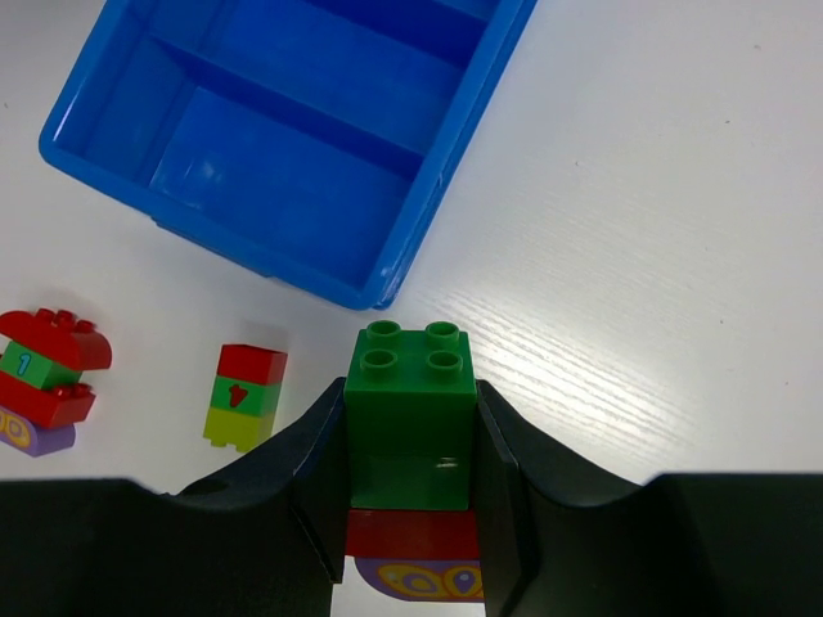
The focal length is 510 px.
Query: To pick up the green brick @ (255, 399), how wide is it across?
Result: around 1.8 cm
Query: To pick up the red lego @ (244, 363), how wide is it across?
Result: around 2.0 cm
Query: Tell me the actual length of the green brick @ (255, 399).
Result: around 3.8 cm
Query: The red lego @ (244, 363) — how long is it?
Result: around 3.8 cm
